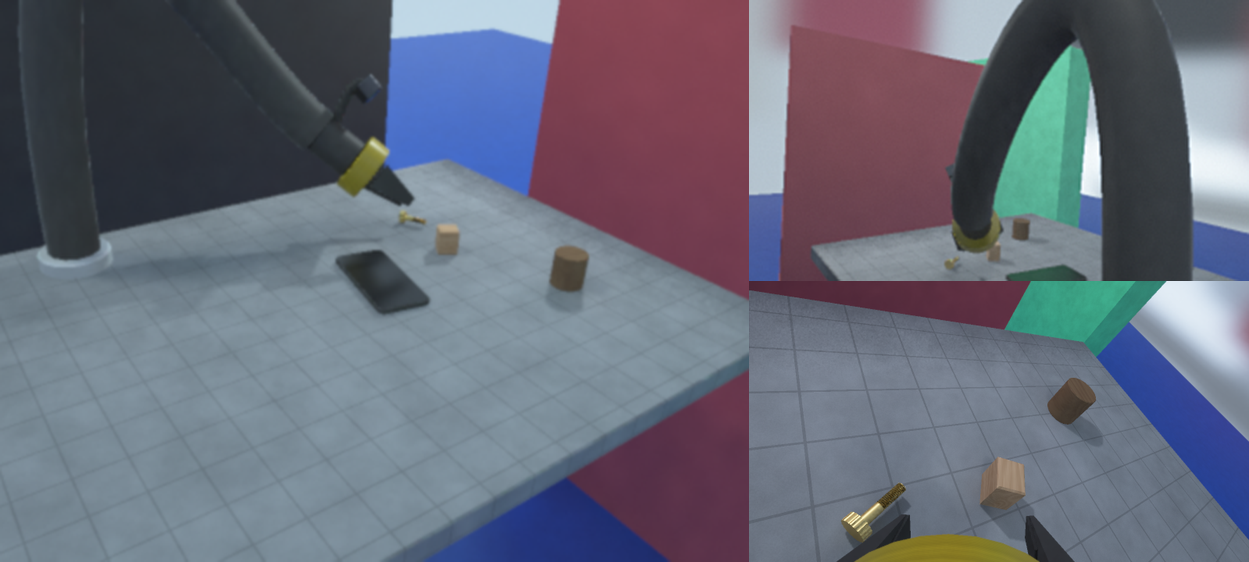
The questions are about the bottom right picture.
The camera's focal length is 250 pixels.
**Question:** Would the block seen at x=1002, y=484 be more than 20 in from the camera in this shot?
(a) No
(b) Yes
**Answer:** (a) No

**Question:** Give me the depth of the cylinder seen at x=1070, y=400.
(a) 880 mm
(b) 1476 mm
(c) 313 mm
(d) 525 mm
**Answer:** (c) 313 mm

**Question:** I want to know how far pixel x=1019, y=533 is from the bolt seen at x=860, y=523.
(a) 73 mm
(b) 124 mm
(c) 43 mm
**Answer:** (b) 124 mm

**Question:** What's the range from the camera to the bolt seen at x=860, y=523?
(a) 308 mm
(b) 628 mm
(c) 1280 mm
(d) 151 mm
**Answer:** (d) 151 mm

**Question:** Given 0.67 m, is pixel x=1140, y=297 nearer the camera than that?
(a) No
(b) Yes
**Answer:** (a) No

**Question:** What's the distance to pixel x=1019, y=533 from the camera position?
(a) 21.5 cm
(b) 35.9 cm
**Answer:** (a) 21.5 cm

